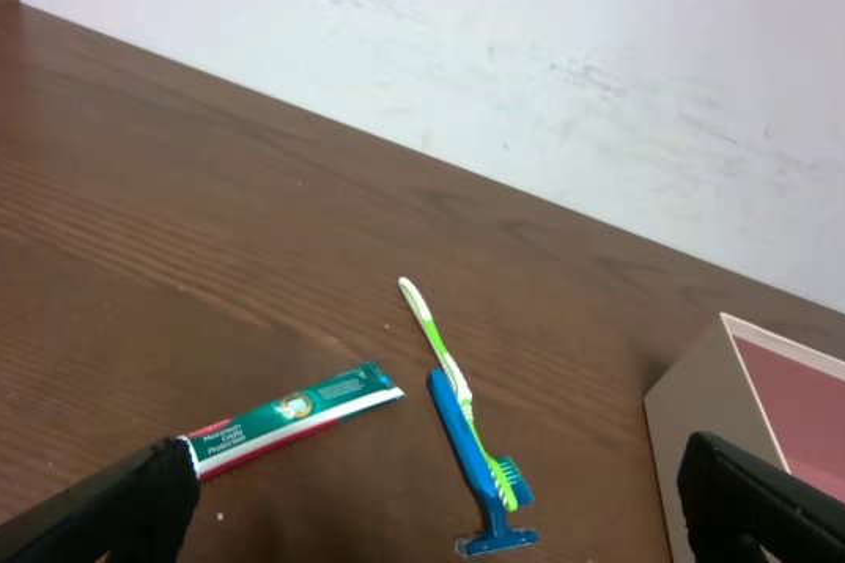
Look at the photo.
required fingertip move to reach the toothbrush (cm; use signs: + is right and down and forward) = +4.6, +14.7, +12.8
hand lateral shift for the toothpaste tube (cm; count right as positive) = -6.7
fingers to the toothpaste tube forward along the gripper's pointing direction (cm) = 12.7
